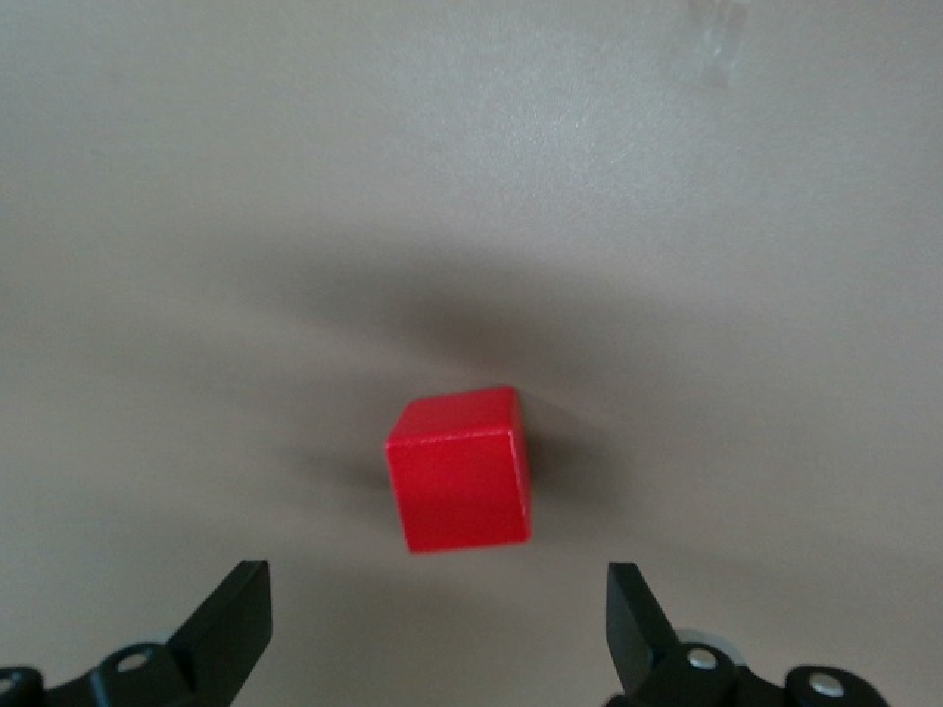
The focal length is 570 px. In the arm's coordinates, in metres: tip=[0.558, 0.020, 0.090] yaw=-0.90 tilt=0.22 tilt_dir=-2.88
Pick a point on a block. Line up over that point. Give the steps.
Block: at (458, 469)
Spot straight below the gripper: (459, 490)
Error right in the picture: about 0.000 m
Error up in the picture: about 0.008 m
Picture right, in the arm's axes = (cos(yaw), sin(yaw)) = (cos(-0.90), sin(-0.90)) = (0.622, -0.783)
Picture up, in the arm's axes = (-sin(yaw), cos(yaw)) = (0.783, 0.622)
Move = error right * picture right + error up * picture up = 0.000 * (0.622, -0.783) + 0.008 * (0.783, 0.622) = (0.006, 0.005) m
Target = tip + move = (0.558, 0.020) + (0.006, 0.005) = (0.564, 0.025) m
Length of the move = sqrt(0.006^2 + 0.005^2) = 0.008 m
Lined up already (within 0.02 m)? 0.008 < 0.02, so yes
